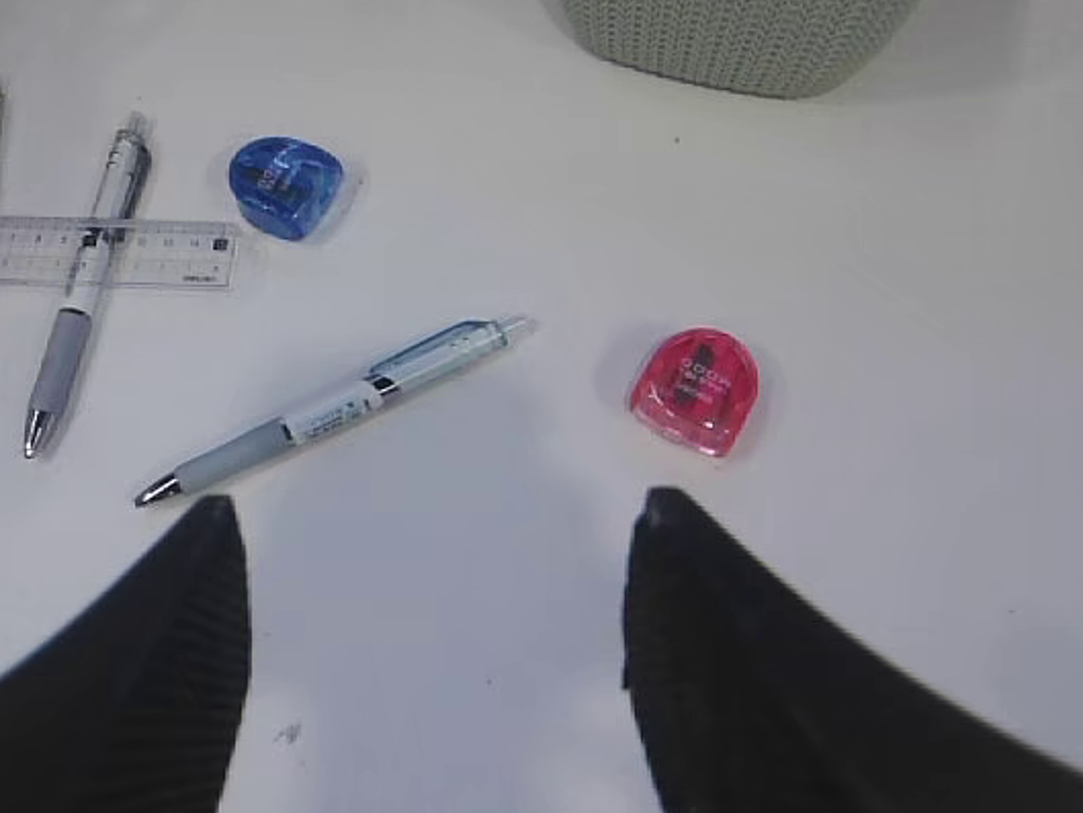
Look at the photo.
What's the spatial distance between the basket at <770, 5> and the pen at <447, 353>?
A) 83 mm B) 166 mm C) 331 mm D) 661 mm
B
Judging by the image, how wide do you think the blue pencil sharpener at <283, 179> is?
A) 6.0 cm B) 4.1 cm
B
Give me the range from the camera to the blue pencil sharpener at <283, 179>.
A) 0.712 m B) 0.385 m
B
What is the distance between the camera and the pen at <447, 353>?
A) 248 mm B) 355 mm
B
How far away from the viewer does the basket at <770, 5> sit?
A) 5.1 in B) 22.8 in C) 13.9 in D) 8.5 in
C
